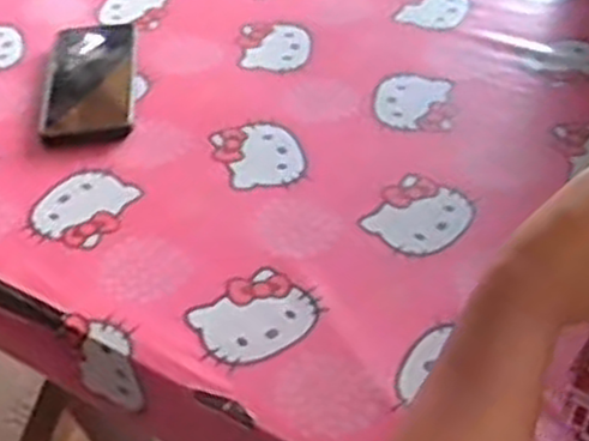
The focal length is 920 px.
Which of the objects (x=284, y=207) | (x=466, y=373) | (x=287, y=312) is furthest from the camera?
(x=284, y=207)

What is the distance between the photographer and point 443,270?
655mm

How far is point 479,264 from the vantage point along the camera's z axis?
65.6 cm

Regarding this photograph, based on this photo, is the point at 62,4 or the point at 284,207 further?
the point at 62,4

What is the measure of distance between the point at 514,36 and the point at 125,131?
1.231 feet

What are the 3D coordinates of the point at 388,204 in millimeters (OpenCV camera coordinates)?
(72, -12, 703)

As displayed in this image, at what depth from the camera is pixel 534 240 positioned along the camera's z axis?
41.7 centimetres

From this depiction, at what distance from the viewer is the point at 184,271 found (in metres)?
0.66

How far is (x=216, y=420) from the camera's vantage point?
0.59 meters

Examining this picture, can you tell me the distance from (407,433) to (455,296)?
264 mm

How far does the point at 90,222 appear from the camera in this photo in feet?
2.33

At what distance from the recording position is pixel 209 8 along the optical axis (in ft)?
3.06

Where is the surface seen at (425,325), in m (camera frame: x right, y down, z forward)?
(0.089, 0.071, 0.623)

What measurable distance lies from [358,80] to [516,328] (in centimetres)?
45.6

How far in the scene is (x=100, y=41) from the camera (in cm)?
87.2

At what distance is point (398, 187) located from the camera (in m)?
0.71

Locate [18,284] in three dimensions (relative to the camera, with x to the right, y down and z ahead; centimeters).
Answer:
(-19.6, 4.5, 66.7)

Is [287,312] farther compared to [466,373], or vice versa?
[287,312]

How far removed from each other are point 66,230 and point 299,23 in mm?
330

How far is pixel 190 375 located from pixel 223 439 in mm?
46

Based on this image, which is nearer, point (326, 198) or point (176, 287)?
point (176, 287)

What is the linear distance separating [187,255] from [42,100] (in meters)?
0.24

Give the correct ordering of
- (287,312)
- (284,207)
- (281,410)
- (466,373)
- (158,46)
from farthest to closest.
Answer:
1. (158,46)
2. (284,207)
3. (287,312)
4. (281,410)
5. (466,373)
